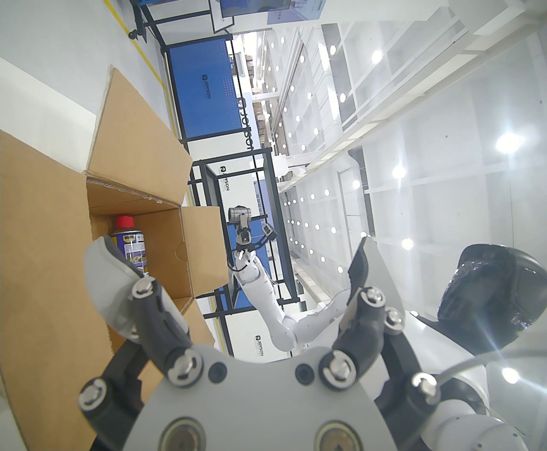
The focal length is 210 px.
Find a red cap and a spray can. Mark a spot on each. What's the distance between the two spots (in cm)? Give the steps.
Red cap: pixel (122, 221), depth ≈ 43.3 cm
Spray can: pixel (128, 238), depth ≈ 42.6 cm
Gap in the image plane ≈ 4.1 cm
Depth gap = 43.3 − 42.6 = 0.7 cm
Total distance = √(gap in the image plane² + depth gap²) = √(4.1² + 0.7²) = 4.2 cm
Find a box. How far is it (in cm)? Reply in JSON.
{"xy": [56, 343], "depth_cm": 12.8}
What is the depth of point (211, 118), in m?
3.179
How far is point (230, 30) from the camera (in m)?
2.830
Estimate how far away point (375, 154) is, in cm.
432.8
